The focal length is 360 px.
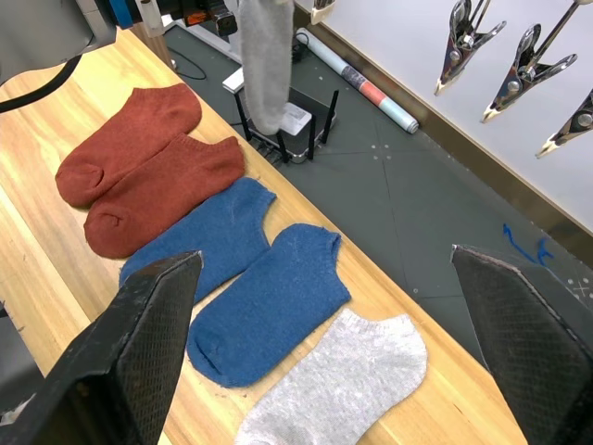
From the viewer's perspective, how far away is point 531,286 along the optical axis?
7.1 centimetres

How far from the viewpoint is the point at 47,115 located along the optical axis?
46.0cm

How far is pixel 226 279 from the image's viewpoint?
36.1cm

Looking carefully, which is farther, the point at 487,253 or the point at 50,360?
the point at 50,360

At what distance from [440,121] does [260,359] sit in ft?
3.671

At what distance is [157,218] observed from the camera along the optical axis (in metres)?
0.383

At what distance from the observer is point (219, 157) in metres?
0.418

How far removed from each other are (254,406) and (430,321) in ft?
0.590

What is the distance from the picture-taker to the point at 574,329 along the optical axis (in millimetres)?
60

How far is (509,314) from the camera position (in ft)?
0.252

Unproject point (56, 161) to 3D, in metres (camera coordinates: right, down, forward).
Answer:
(-0.288, -0.068, 0.427)

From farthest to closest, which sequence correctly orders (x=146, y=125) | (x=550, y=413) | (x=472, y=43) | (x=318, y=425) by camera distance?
(x=146, y=125) > (x=318, y=425) > (x=472, y=43) > (x=550, y=413)

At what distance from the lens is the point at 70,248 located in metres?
0.378

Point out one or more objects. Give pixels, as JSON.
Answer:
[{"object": "soft light grey knit sock", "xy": [267, 66]}]

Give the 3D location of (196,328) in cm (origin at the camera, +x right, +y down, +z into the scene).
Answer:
(-9.2, 10.0, 32.7)

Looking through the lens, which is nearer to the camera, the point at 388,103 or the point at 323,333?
the point at 323,333

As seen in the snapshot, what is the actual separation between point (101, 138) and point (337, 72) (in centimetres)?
112.7

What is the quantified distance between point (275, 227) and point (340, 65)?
1.145 m
